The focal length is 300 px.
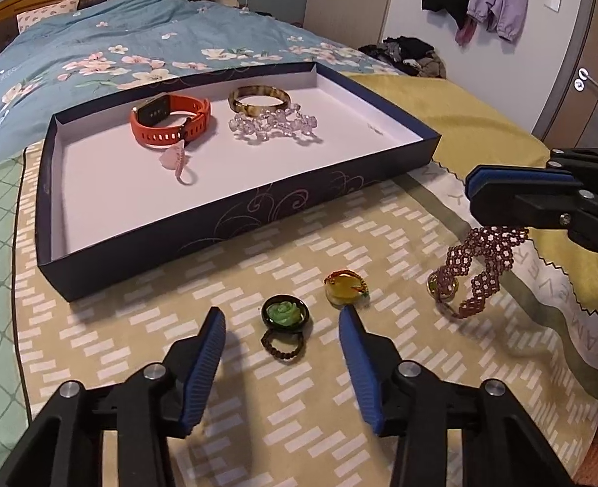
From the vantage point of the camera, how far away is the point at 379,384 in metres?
0.074

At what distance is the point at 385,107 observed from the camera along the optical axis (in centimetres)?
26.9

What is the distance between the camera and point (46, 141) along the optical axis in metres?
0.157

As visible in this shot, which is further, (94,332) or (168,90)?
(168,90)

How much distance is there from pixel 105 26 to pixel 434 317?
5.557ft

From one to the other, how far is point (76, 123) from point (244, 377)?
10.09 inches

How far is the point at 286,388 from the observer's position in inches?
4.63

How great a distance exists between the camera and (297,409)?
112mm

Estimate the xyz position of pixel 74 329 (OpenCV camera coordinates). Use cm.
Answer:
(-10.9, 4.3, 11.3)

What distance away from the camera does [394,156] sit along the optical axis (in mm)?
204

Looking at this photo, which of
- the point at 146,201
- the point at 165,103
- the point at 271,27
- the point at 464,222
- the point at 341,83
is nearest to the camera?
the point at 146,201

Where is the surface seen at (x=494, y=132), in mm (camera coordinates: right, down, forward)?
(289, -158, 351)

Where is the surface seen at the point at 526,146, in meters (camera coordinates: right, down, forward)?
(0.363, -0.149, 0.356)

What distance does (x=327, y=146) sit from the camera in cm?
24.1

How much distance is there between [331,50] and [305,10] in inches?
74.66

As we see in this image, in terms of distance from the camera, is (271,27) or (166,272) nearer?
(166,272)

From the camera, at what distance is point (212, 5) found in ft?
4.258

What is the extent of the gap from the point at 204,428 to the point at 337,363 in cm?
6.5

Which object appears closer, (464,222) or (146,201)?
(146,201)

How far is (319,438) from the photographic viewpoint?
0.105m

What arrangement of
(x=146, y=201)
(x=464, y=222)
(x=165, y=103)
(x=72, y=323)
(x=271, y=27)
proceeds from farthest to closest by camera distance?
(x=271, y=27)
(x=165, y=103)
(x=464, y=222)
(x=146, y=201)
(x=72, y=323)

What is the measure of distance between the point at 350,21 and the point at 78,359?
7.940 feet

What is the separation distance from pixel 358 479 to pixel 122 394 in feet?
0.316
